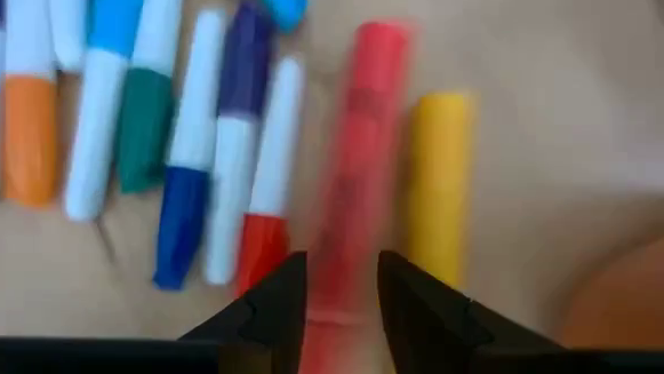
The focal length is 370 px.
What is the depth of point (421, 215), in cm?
11.7
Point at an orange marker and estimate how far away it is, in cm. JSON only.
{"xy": [30, 88], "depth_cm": 10.4}
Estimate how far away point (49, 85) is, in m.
0.107
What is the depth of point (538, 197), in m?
0.136
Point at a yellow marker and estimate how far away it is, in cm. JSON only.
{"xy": [437, 206], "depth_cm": 11.5}
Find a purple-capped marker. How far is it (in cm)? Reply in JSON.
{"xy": [248, 40], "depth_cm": 11.4}
